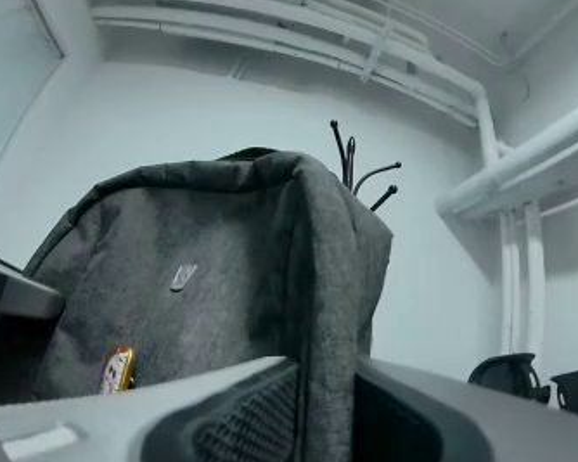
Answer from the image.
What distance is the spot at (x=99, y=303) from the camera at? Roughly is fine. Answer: The camera is 7 in from the spot at (x=99, y=303).
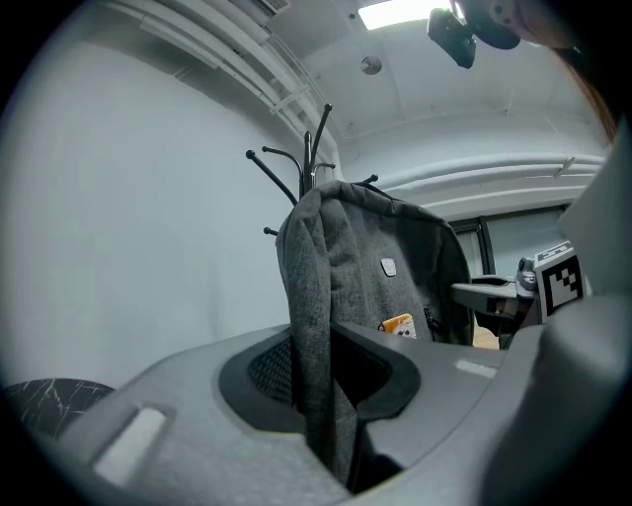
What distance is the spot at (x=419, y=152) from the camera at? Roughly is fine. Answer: The camera is 51 in from the spot at (x=419, y=152).
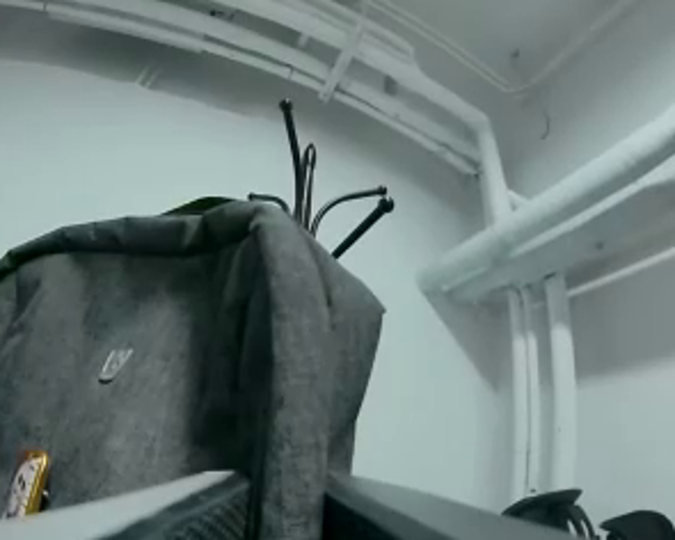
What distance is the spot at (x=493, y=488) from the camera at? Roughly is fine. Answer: The camera is 56 in from the spot at (x=493, y=488).
